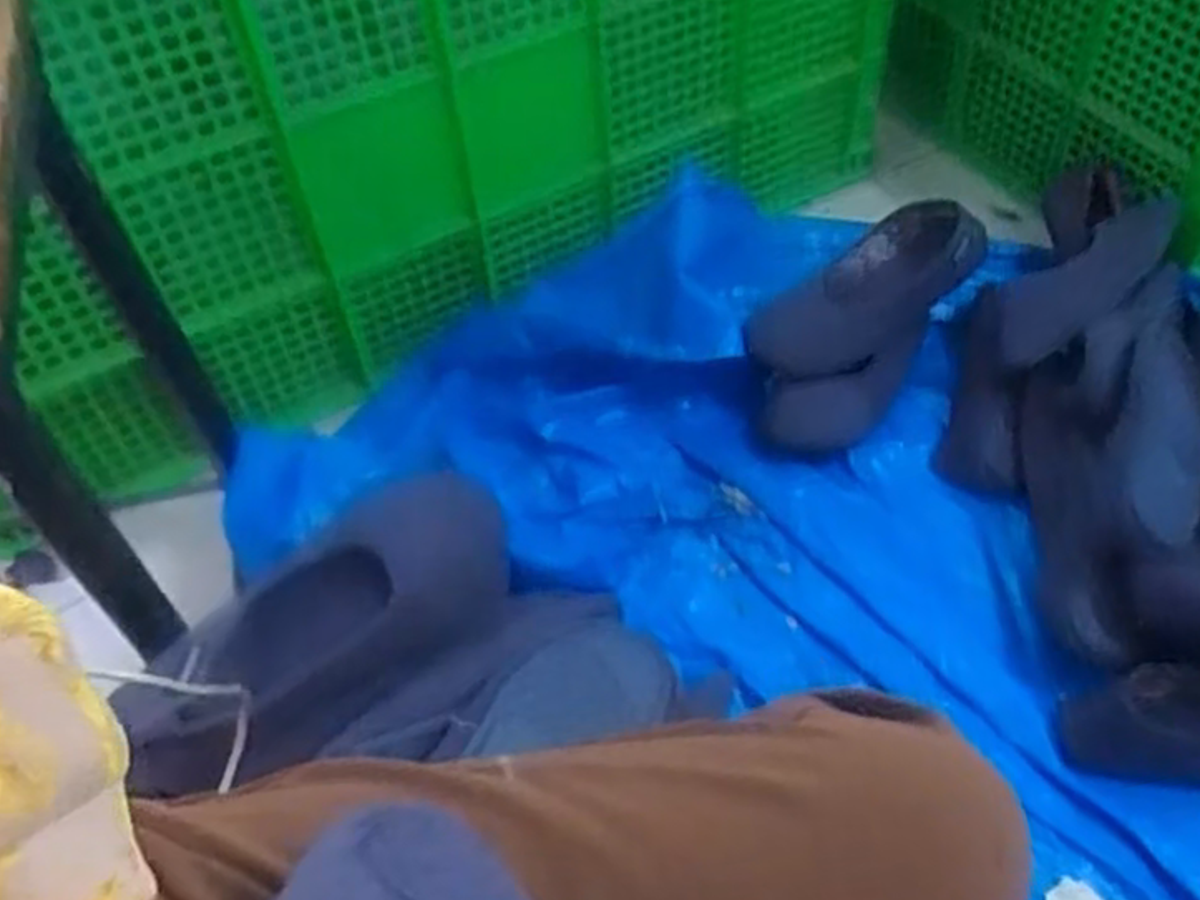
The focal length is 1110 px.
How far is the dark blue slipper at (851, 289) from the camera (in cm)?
105.7
